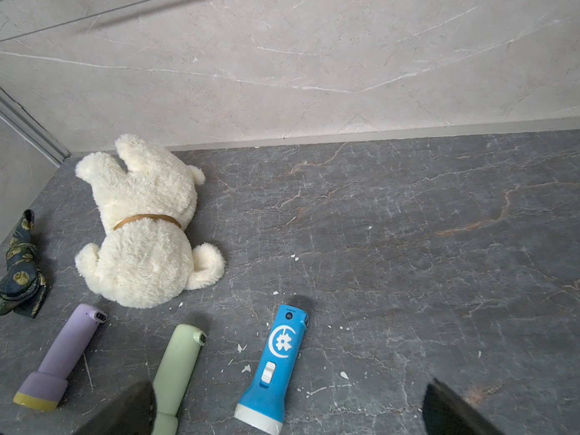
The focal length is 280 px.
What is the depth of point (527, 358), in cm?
26.3
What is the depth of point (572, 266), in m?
0.293
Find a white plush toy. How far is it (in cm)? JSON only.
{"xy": [145, 264], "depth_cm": 33.1}
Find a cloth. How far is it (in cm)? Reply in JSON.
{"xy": [20, 294], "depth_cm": 44.7}
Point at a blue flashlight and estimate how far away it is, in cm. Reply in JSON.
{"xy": [261, 406], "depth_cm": 26.0}
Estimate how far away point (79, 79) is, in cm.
52.9
